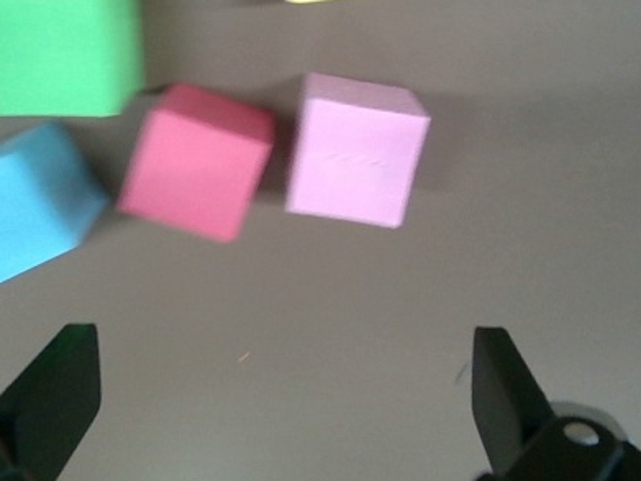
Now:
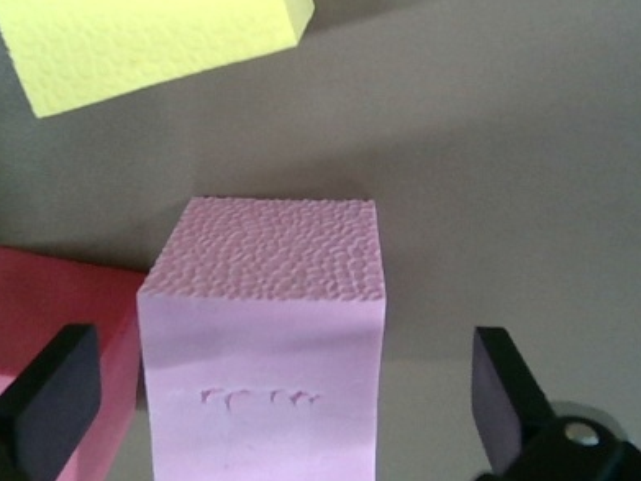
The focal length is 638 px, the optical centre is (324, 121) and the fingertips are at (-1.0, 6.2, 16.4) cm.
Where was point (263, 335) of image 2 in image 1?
[366, 128]
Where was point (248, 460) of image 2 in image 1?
[343, 195]
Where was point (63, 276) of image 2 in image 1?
[229, 103]
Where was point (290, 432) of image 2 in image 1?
[367, 183]
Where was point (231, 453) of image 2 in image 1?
[336, 190]
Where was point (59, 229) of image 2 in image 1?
[222, 79]
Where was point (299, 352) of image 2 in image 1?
[382, 139]
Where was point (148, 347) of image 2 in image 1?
[309, 126]
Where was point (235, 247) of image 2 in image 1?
[345, 91]
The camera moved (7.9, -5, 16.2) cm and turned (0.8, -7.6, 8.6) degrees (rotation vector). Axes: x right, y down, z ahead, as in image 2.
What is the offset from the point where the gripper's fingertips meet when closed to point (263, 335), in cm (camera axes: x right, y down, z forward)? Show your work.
Match in image 1: (366, 128)
Lens distortion: small
With the camera's turn undone = (366, 128) rotated by (-0.8, 7.6, -8.6) degrees = (453, 124)
Disparity in y = 124 - 335 = -211 px
Pixels from centre = 124 - 121 = 3 px
Depth = (focal length * move down - pixels from centre * move ahead) / disparity = (638 * (-5) - 3 * 16.2) / (-211) = (-3190 - 48.6) / (-211) = -3238.6 / (-211) = 15.3 cm
Right of the camera = (x - centre x) * depth / focal length = (263 - 324) * 15.3 / 638 = -1.5 cm
Down from the camera = (y - centre y) * depth / focal length = (335 - 121) * 15.3 / 638 = 5.1 cm
Offset = (right, down, depth) - fingertips = (-1.5, 5.1, 15.3) - (-1.0, 6.2, 16.4) = (-0.5, -1.1, -1.1) cm
Between the fingers? maybe
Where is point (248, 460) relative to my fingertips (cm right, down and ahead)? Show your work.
Match in image 1: (343, 195)
Lens distortion: small
With the camera's turn undone = (343, 195) rotated by (-0.8, 7.6, -8.6) degrees = (440, 195)
Disparity in y = 195 - 460 = -265 px
Pixels from centre = 195 - 121 = 74 px
Depth = (focal length * move down - pixels from centre * move ahead) / disparity = (638 * (-5) - 74 * 16.2) / (-265) = (-3190 - 1198.8) / (-265) = -4388.8 / (-265) = 16.6 cm
Right of the camera = (x - centre x) * depth / focal length = (248 - 324) * 16.6 / 638 = -2.0 cm
Down from the camera = (y - centre y) * depth / focal length = (460 - 121) * 16.6 / 638 = 8.8 cm
Offset = (right, down, depth) - fingertips = (-2.0, 8.8, 16.6) - (-1.0, 6.2, 16.4) = (-1.0, 2.6, 0.2) cm
Between the fingers? no
